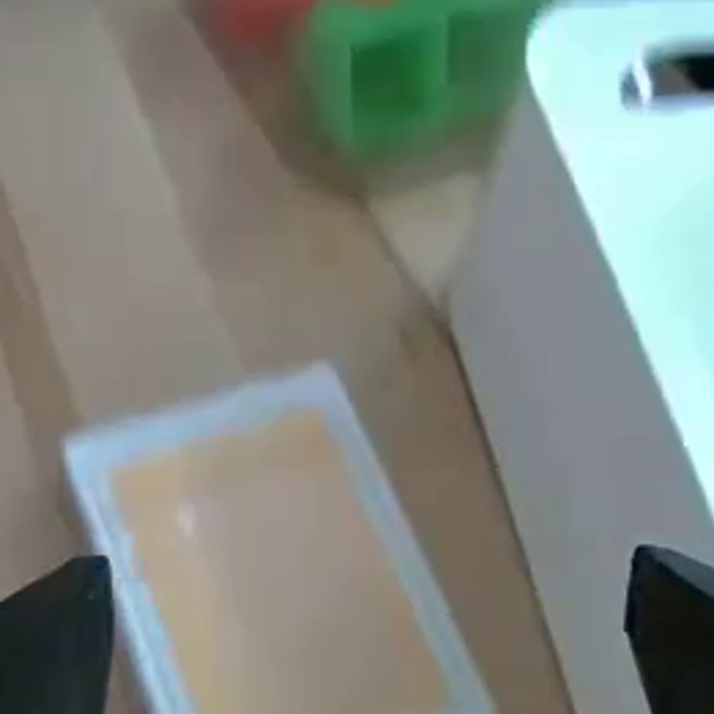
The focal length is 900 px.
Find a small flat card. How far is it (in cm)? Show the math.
Position in the image: (277, 603)
Opposite edges: (133, 656), (418, 542)
Apparent size = sqrt((418 - 133)^2 + (656 - 542)^2) = 307 px
Actual size: about 6.7 cm
Depth = focal length * actual size / apparent size = 900 * 6.7 / 307 = 19.6 cm
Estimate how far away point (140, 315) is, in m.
0.235
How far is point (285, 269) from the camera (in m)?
0.248
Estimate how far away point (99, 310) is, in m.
0.234
